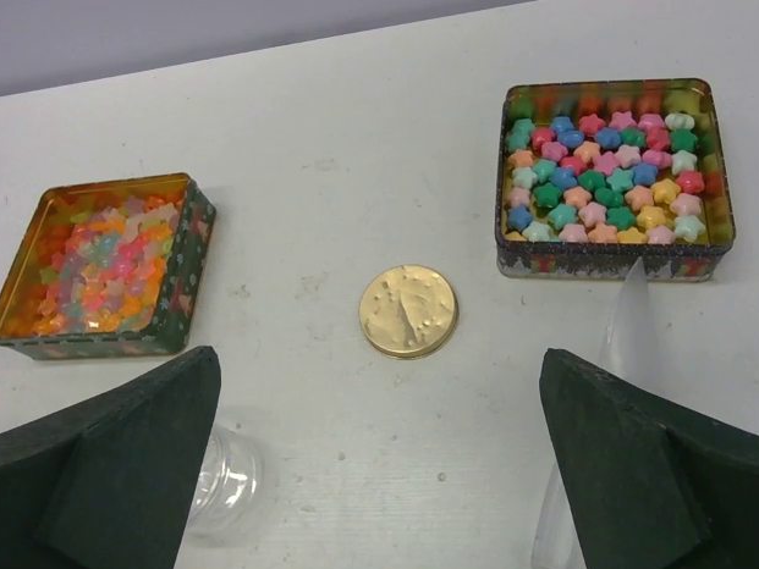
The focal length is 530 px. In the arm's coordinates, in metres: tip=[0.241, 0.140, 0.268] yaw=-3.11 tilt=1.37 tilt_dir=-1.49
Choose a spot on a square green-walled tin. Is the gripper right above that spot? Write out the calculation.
Square green-walled tin: pixel (160, 338)
Going straight down, the gripper lands at: (457, 489)
Error right in the picture ≈ -0.242 m
Error up in the picture ≈ 0.123 m
Picture right, in the arm's axes = (cos(yaw), sin(yaw)) = (cos(-3.11), sin(-3.11)) = (-1.000, -0.032)
Picture up, in the arm's axes = (-sin(yaw), cos(yaw)) = (0.032, -1.000)
Move = error right × picture right + error up × picture up = -0.242 × (-1.000, -0.032) + 0.123 × (0.032, -1.000) = (0.246, -0.115) m
Target = tip + move = (0.241, 0.140) + (0.246, -0.115) = (0.487, 0.025) m
Length of the move = √(0.246² + (-0.115)²) = 0.272 m
Lined up (within 0.02 m)? 0.272 ≥ 0.02, so no
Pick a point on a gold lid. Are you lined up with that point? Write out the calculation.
Gold lid: pixel (408, 304)
Going straight down, the gripper lands at: (457, 489)
Error right in the picture ≈ -0.031 m
Error up in the picture ≈ 0.147 m
Picture right, in the arm's axes = (cos(yaw), sin(yaw)) = (cos(-3.11), sin(-3.11)) = (-1.000, -0.032)
Picture up, in the arm's axes = (-sin(yaw), cos(yaw)) = (0.032, -1.000)
Move = error right × picture right + error up × picture up = -0.031 × (-1.000, -0.032) + 0.147 × (0.032, -1.000) = (0.036, -0.146) m
Target = tip + move = (0.241, 0.140) + (0.036, -0.146) = (0.277, -0.006) m
Length of the move = √(0.036² + (-0.146)²) = 0.150 m
Lined up (within 0.02 m)? 0.150 ≥ 0.02, so no
